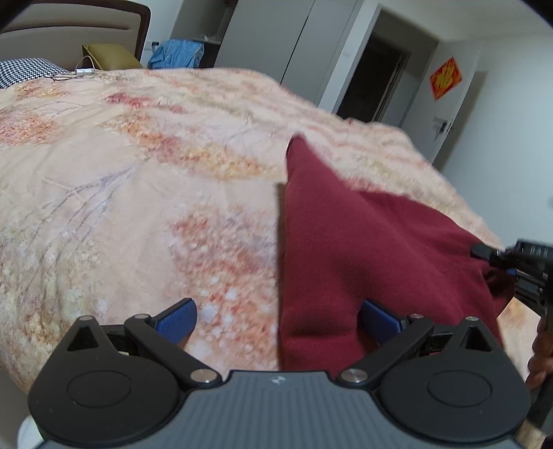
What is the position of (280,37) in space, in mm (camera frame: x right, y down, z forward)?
(11, -2221, 2167)

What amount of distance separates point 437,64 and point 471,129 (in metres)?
0.846

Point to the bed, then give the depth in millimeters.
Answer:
(138, 193), 209 millimeters

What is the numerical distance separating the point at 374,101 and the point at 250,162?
14.387 feet

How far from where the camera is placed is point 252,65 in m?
2.378

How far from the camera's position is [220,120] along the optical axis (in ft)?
1.583

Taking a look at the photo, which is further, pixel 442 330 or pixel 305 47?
pixel 305 47

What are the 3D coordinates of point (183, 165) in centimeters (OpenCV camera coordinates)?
(-11.4, -8.9, 28.0)

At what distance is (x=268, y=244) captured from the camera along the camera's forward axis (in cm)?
22.0

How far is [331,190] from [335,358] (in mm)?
122

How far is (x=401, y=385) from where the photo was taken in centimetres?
5.3

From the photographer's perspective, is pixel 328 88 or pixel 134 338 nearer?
pixel 134 338

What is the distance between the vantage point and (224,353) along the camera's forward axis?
0.445 feet

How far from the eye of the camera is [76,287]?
126mm

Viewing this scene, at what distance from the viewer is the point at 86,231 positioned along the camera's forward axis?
0.154 metres

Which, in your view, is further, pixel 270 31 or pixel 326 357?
pixel 270 31

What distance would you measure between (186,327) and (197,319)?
2.9 centimetres

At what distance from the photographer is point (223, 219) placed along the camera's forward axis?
0.224 meters
